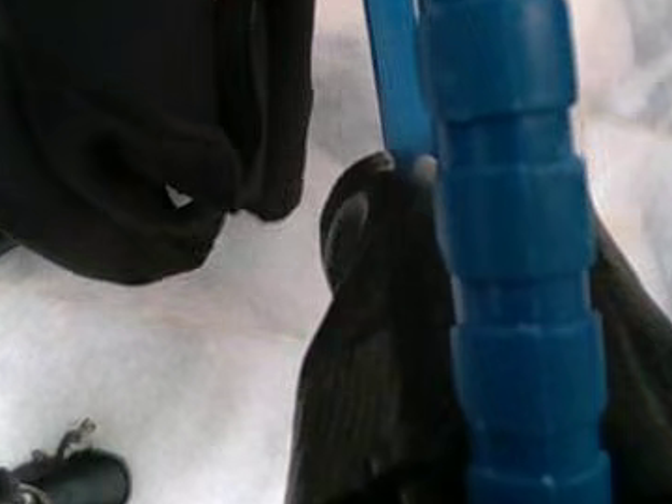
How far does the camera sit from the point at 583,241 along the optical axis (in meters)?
0.061

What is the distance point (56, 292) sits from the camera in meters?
0.714

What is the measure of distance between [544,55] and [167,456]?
2.296ft

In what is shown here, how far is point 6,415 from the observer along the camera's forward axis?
69.0cm

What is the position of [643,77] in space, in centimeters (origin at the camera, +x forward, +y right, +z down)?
(86.9, 36.2, -20.6)

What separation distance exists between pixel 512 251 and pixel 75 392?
70.2cm

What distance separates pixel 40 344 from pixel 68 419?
0.072 m

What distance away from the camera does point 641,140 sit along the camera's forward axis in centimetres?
85.4

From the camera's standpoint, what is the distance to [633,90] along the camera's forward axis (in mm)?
863

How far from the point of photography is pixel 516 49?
0.057 m

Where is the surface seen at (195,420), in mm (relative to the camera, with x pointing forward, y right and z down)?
(715, -130, 154)

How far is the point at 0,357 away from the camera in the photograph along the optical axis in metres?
0.698

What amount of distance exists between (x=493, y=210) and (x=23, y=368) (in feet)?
2.338

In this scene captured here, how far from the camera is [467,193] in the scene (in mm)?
60

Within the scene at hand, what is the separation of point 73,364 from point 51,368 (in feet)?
0.064

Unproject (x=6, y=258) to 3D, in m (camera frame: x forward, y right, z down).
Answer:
(0.711, -0.309, 0.005)

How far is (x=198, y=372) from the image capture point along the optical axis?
723 mm
